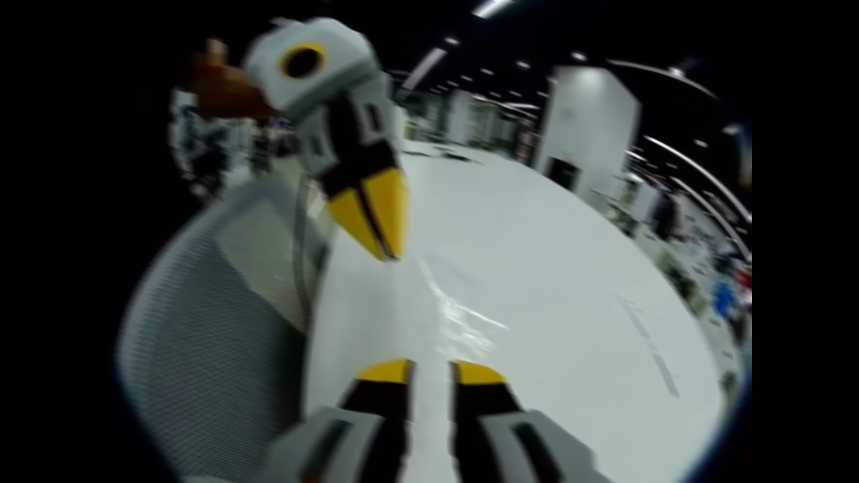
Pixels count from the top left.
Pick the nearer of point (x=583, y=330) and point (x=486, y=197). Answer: Point (x=583, y=330).
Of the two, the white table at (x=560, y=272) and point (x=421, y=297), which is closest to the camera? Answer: Point (x=421, y=297).
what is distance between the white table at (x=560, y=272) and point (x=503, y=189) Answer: 46.3cm.
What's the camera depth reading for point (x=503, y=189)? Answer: 73.8cm.
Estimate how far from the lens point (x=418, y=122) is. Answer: 453.9cm.
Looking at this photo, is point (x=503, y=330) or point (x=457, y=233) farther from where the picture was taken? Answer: Point (x=457, y=233).
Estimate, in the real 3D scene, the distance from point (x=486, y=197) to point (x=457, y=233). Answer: 27.6cm.
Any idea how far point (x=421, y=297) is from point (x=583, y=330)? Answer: 25.9cm.
